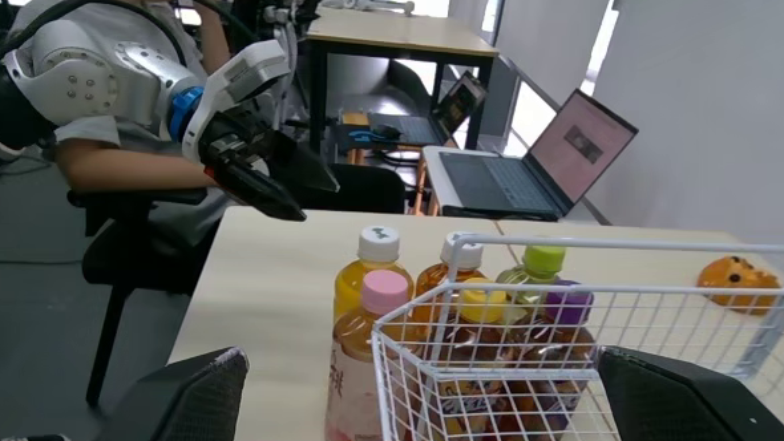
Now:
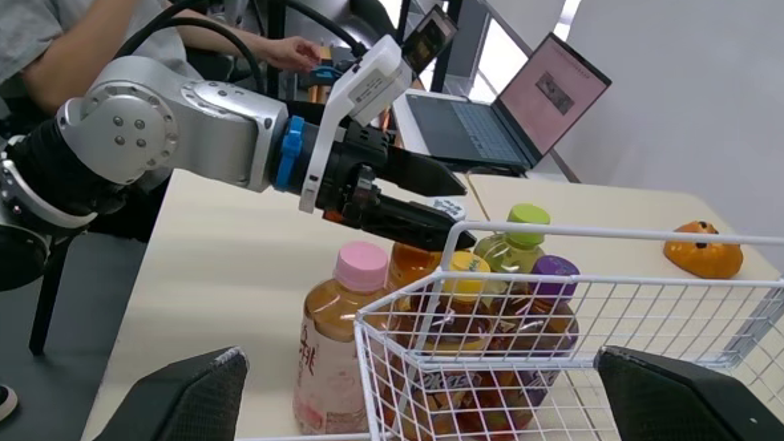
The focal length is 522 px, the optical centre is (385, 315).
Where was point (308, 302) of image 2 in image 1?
[337, 327]
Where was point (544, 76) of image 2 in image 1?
[572, 129]
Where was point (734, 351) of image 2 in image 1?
[749, 362]
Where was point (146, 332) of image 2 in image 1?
hidden
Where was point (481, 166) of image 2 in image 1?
[513, 215]
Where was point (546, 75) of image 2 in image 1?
[574, 128]
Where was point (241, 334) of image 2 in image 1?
[277, 367]
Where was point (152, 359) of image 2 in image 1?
hidden
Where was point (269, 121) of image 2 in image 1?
moved
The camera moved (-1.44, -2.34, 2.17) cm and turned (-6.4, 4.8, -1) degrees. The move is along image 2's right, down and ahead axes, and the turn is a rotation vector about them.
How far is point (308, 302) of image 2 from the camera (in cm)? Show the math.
Match in image 1: (337, 327)
Lens distortion: small
Without the rotation = (337, 327) rotated by (6.4, -4.8, 1) degrees = (292, 267)
Parallax in y = 267 - 302 = -35 px
Pixels from centre = 267 - 315 = -48 px
Depth = (focal length · move down - pixels from centre · move ahead) / parallax = (522 · (-2.34) - (-48) · 2.17) / (-35) = (-1221.48 - (-104.16)) / (-35) = -1117.32 / (-35) = 31.9 cm
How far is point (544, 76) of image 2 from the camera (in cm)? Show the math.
Match in image 1: (572, 129)
Lens distortion: small
Without the rotation = (572, 129) rotated by (6.4, -4.8, 1) degrees = (535, 69)
Parallax in x = 535 - 544 = -9 px, too small to triangulate
Depth ≈ 127.0 cm
